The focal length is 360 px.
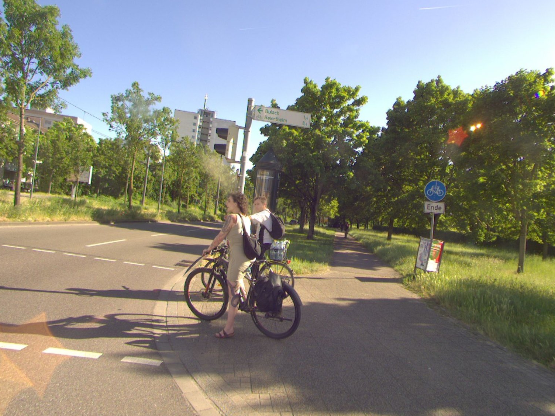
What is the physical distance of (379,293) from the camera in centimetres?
809

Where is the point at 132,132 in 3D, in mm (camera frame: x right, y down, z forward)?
(-9379, -4705, 24480)

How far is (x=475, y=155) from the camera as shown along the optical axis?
1825 cm

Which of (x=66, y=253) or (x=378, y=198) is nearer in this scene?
(x=66, y=253)

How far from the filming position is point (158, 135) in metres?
24.4

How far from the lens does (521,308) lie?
646cm

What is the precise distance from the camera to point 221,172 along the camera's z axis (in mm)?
45257

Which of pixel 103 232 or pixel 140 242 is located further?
pixel 103 232

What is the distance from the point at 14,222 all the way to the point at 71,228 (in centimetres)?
254

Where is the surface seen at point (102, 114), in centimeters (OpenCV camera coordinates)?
(-1085, -561, 2364)

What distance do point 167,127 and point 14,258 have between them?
1762 cm

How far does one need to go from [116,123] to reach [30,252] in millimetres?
15455

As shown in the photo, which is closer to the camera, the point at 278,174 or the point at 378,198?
the point at 278,174

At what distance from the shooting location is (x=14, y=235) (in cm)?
1128

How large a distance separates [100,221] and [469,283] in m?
17.5

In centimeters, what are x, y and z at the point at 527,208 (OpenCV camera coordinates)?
(1132, 0, 1578)

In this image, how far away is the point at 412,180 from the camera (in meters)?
27.8

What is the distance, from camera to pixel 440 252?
10159 mm

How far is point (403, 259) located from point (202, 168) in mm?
26314

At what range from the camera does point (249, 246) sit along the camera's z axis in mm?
4446

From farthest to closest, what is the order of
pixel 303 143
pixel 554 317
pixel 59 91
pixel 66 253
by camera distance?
pixel 303 143 > pixel 59 91 > pixel 66 253 > pixel 554 317

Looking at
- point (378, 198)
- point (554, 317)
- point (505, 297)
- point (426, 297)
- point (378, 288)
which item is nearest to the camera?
point (554, 317)

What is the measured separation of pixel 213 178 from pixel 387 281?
3719cm
